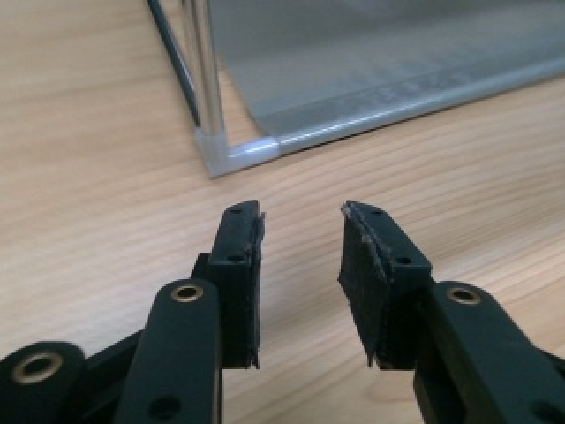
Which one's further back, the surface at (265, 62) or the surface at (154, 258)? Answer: The surface at (265, 62) is deeper.
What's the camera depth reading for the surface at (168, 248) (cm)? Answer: It's 16.1 cm away.
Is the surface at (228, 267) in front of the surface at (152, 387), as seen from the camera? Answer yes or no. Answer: no
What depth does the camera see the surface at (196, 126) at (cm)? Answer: Approximately 19.9 cm.
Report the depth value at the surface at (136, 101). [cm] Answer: 21.2 cm.
